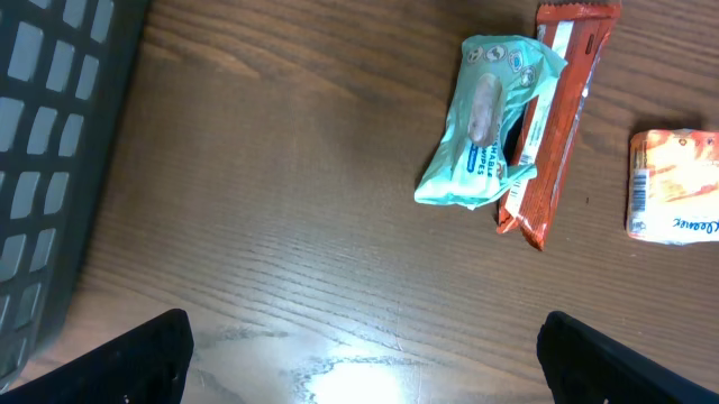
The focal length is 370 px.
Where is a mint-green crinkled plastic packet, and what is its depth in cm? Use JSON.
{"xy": [485, 125], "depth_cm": 22.6}
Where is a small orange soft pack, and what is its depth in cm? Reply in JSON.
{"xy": [674, 185], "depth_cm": 24.2}
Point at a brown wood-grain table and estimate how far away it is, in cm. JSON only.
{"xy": [260, 202], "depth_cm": 27.1}
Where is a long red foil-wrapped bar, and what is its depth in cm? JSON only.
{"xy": [558, 125], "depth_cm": 23.2}
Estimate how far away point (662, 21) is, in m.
0.263
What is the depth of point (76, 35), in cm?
19.7
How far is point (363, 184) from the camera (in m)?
0.270
